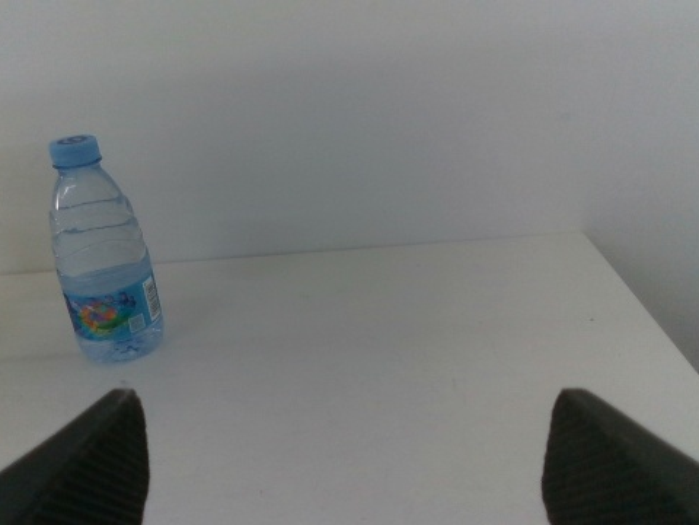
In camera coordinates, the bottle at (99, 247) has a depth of 0.473 m.
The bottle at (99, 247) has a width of 0.063 m.
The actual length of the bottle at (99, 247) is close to 0.169 m.
